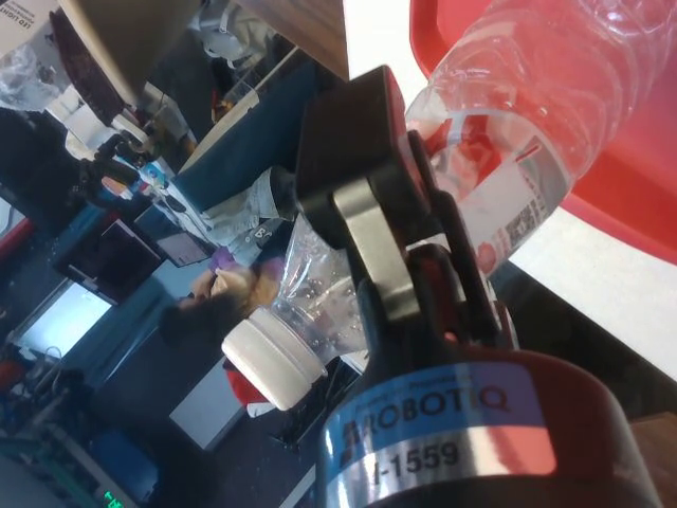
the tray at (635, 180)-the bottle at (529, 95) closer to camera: the bottle
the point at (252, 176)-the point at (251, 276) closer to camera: the point at (252, 176)
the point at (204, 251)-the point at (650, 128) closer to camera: the point at (650, 128)
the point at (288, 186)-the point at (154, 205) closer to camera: the point at (288, 186)
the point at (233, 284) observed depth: 267 centimetres
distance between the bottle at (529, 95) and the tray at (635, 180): 18 centimetres
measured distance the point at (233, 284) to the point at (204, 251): 56 centimetres
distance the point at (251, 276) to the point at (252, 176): 76 centimetres
